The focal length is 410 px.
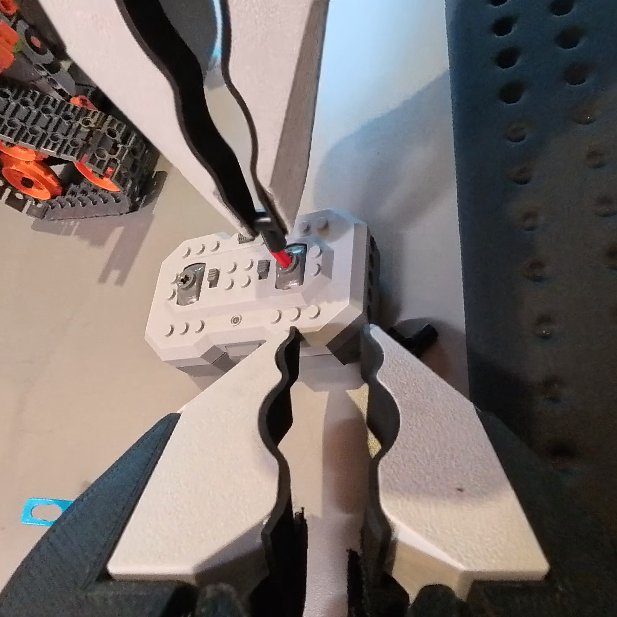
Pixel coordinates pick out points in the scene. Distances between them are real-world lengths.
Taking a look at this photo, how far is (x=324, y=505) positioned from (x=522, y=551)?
0.104 metres

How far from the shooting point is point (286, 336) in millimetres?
126

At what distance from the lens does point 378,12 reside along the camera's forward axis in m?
0.289

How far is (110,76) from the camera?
4.49 inches

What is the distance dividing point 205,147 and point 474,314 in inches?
4.15

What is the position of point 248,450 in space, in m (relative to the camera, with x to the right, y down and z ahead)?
(-0.012, 0.030, 0.081)

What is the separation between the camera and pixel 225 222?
0.255m

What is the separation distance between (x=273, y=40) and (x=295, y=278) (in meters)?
0.076

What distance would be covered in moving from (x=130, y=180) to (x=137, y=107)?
0.595 ft

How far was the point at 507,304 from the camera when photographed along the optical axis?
143 mm

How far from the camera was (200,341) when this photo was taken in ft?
0.572

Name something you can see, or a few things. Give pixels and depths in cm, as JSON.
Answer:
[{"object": "grey controller block", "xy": [260, 292], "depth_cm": 16.7}, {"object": "red-tipped black pin", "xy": [272, 240], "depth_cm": 15.0}]

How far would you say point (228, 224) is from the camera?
0.832 ft

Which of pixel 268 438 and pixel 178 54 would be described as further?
pixel 178 54

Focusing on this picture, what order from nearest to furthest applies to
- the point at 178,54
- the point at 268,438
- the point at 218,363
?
1. the point at 268,438
2. the point at 178,54
3. the point at 218,363

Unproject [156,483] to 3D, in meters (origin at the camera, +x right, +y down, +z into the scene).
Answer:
(-0.028, 0.033, 0.074)

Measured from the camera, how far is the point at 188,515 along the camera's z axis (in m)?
0.067
